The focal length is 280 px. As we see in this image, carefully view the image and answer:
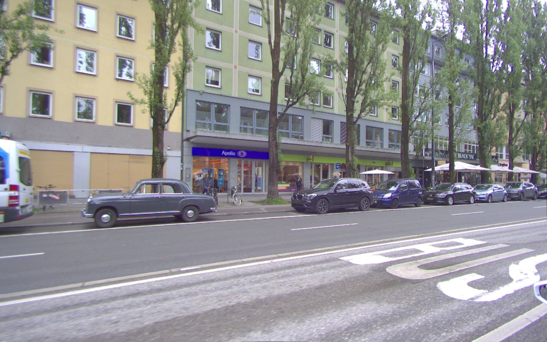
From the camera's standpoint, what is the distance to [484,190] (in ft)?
69.4

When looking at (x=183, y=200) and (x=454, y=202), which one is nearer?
(x=183, y=200)

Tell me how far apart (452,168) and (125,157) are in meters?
35.5

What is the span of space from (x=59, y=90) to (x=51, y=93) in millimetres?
477

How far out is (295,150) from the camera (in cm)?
2584

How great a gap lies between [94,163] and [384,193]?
18226mm

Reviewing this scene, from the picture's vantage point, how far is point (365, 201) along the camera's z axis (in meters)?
14.8

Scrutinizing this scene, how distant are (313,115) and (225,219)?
18.8m

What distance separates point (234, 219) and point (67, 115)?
47.5 ft

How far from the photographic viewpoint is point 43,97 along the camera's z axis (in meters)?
19.8

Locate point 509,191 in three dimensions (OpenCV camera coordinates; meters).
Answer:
(20.26, 1.56, 24.26)

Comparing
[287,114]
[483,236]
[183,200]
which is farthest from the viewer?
[287,114]

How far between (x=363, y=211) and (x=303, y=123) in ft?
48.1

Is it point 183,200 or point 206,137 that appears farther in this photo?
point 206,137

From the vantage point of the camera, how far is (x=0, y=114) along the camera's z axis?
1599 cm

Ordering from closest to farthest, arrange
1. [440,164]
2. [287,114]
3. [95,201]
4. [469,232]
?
[469,232]
[95,201]
[287,114]
[440,164]

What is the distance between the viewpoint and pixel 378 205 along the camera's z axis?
1656cm

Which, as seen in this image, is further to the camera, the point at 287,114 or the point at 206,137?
the point at 287,114

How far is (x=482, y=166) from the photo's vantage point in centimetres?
3107

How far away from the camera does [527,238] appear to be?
6693 mm

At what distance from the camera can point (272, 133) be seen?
18.1 metres

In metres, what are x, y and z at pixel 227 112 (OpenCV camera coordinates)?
(-3.88, -4.75, 22.75)

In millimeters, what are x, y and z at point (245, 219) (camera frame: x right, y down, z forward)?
(-1129, 1675, 10598)
